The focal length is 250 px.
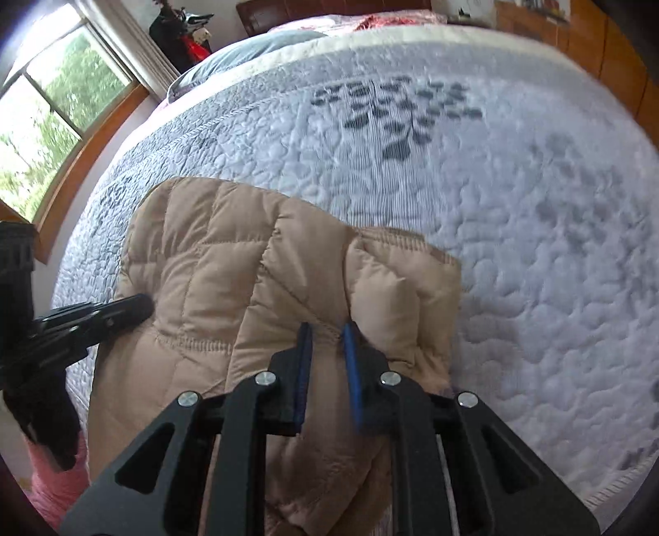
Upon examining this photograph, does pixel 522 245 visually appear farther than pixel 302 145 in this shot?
No

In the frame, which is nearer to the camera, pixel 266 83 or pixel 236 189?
pixel 236 189

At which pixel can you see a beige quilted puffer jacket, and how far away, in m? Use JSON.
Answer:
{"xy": [231, 280], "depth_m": 0.142}

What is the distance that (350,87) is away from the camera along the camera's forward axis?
263 mm

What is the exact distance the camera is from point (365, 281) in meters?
0.125

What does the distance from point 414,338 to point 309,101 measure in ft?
1.003

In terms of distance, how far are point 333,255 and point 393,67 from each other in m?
0.324

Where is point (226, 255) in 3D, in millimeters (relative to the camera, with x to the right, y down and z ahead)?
(-65, -11, 149)

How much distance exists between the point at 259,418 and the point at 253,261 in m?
0.096

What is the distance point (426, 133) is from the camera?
0.195 metres

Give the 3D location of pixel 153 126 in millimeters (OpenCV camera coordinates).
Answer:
(-521, -430, 513)

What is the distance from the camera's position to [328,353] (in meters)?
0.116

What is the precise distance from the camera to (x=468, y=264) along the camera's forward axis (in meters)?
0.145

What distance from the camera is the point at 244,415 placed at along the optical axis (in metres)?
0.061

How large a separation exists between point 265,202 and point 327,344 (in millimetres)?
95

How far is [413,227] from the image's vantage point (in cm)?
16.6

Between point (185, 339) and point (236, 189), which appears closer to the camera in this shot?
point (185, 339)

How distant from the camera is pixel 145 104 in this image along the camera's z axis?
1181mm
